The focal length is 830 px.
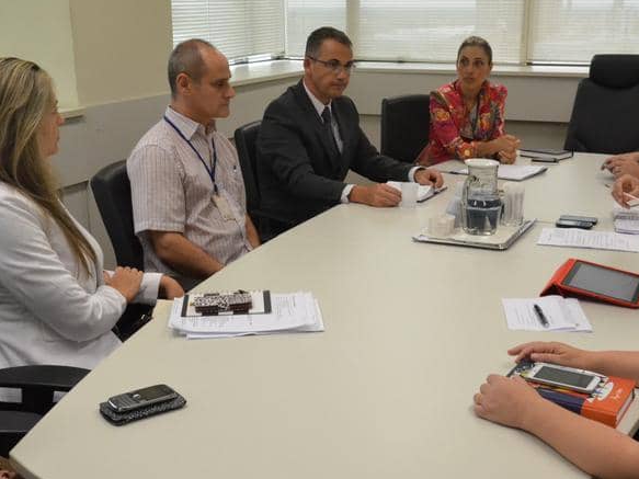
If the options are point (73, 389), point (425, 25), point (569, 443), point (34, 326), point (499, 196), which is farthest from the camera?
point (425, 25)

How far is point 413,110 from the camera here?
4.52m

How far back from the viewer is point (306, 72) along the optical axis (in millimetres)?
3450

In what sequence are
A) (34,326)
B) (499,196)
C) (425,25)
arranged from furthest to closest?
(425,25), (499,196), (34,326)

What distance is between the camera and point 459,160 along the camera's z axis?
4288mm

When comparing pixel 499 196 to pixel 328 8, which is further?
pixel 328 8

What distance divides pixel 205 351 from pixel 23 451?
484mm

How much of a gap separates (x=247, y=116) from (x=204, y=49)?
2444 millimetres

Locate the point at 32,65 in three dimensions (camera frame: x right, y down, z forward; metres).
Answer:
(-0.72, -0.44, 2.10)

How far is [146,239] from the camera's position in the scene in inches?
107

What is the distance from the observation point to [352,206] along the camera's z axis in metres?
3.19

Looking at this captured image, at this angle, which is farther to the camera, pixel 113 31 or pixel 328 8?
pixel 328 8

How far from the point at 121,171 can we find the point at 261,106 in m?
2.91

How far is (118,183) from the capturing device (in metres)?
2.67

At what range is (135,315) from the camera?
7.92ft

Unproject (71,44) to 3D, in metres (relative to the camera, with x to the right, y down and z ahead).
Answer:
(-1.12, -0.88, 3.77)

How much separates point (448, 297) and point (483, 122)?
7.97ft

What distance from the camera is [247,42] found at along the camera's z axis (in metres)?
6.00

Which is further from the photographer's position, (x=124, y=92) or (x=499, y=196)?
(x=124, y=92)

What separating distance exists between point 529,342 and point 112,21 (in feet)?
9.63

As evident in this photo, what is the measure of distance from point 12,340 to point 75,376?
30 centimetres

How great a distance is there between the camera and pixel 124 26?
4092 millimetres

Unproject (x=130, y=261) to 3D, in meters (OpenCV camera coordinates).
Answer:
(-0.61, 0.07, 2.68)
